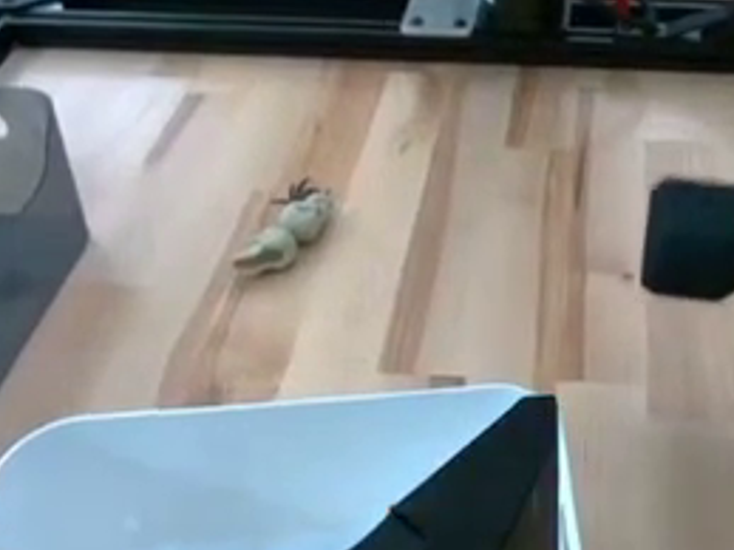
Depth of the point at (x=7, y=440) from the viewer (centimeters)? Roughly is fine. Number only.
46

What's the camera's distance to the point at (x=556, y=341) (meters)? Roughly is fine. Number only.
0.45

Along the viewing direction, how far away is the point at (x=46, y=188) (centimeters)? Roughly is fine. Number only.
50

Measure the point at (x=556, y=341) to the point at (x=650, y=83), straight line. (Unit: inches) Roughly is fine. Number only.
9

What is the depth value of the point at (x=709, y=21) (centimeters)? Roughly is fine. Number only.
59

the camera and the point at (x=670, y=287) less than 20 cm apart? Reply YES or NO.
NO

